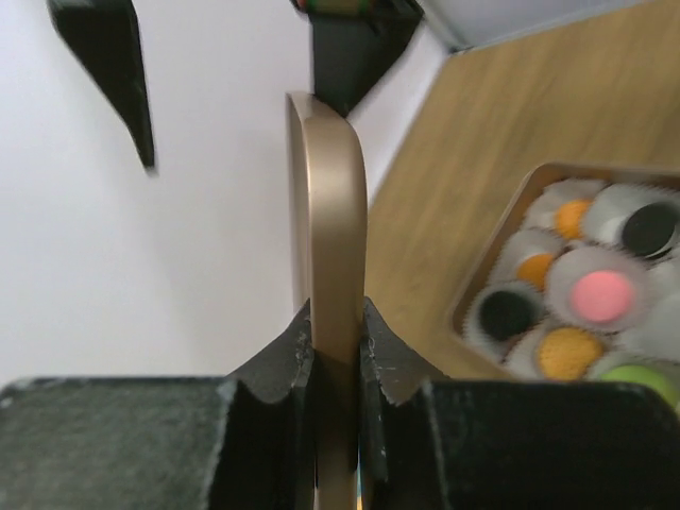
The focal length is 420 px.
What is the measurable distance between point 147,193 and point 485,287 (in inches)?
16.57

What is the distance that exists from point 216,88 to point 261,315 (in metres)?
0.324

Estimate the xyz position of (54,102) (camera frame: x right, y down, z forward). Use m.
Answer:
(-0.325, -0.175, 0.462)

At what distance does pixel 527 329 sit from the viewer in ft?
1.145

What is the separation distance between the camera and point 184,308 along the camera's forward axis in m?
0.571

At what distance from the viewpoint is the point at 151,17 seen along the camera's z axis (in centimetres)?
49.6

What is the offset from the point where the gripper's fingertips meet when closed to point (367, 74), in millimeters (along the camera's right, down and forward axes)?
(13, -107, 51)

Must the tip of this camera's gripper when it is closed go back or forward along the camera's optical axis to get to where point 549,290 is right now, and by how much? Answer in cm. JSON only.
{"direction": "forward", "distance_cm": 19.7}

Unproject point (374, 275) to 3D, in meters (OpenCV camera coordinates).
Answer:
(0.042, 0.024, 0.573)

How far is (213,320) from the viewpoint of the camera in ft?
1.948

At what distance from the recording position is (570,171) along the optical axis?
366mm

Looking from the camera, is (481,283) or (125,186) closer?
(481,283)

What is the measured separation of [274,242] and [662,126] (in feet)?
1.546

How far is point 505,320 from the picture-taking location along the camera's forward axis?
0.365m

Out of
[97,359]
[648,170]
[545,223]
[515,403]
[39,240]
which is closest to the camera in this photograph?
[515,403]

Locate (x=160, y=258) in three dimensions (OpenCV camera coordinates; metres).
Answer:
(-0.241, 0.000, 0.546)

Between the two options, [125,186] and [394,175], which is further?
[394,175]

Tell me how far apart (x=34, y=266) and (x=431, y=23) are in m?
0.676

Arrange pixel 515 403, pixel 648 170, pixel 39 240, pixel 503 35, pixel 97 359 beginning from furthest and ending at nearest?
pixel 503 35, pixel 97 359, pixel 39 240, pixel 648 170, pixel 515 403

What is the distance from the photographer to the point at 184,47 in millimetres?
519

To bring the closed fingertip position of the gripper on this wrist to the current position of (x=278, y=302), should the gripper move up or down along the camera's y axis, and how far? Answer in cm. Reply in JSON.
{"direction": "down", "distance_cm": 5.0}

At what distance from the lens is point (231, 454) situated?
0.031 meters

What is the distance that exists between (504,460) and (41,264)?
0.580m

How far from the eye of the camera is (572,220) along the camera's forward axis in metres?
0.359

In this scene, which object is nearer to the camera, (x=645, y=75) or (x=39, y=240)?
(x=645, y=75)

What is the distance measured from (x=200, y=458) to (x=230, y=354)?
61.7 cm

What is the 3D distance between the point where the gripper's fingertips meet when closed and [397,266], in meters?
0.400
